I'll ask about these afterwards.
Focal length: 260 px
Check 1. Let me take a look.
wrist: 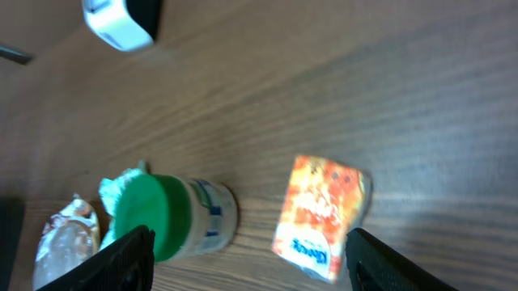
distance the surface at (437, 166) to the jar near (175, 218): 17.9cm
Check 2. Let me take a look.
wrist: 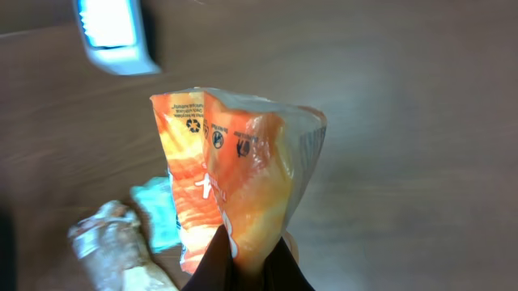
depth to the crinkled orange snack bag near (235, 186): 7.5cm
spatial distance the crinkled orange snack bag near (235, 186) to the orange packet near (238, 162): 0.7cm
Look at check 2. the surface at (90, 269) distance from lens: 44.7cm
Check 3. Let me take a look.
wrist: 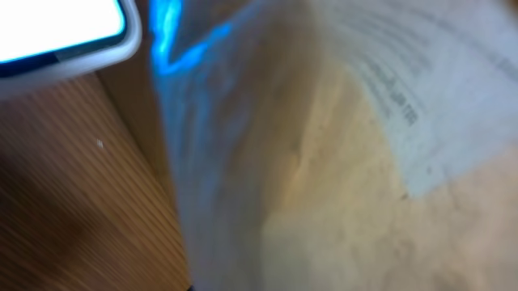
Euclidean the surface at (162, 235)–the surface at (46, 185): 13.7cm
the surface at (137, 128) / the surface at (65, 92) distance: 7.6cm
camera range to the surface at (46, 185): 17.7cm
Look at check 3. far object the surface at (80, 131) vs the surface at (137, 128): the surface at (137, 128)
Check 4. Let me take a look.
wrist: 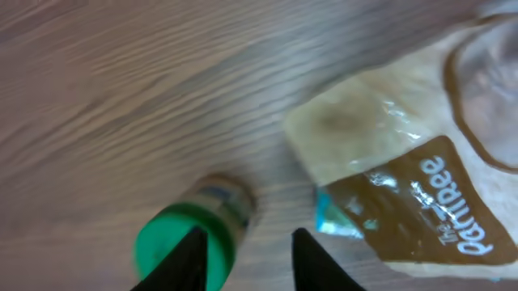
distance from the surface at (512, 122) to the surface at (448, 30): 7.5cm
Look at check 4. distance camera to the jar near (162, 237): 16.9cm
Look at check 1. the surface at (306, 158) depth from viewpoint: 19.5cm
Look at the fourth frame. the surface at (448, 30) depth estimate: 18.0cm
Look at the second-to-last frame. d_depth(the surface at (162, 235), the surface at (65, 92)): 9.2cm
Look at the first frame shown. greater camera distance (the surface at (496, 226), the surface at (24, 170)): the surface at (24, 170)
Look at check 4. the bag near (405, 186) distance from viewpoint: 13.1cm
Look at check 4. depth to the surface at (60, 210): 29.4cm
